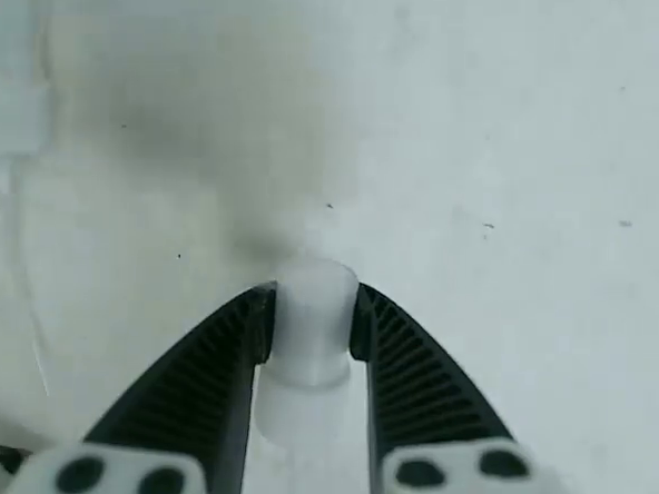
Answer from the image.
(1) How far into the scene is point (568, 460), counting from the camera?
Solution: Roughly 192 mm
(2) Would you say point (214, 326) sits under 60 mm away from the camera?
Solution: No
(3) distance from camera to point (331, 50)?
Solution: Roughly 125 mm
(4) Looking at this photo, what's the depth of point (646, 136)?
Solution: Roughly 126 mm
(5) Compute the depth of point (352, 98) in camera coordinates.
Solution: Roughly 130 mm
(6) From this vantage point, how far off is point (465, 53)?
Solution: Roughly 122 mm
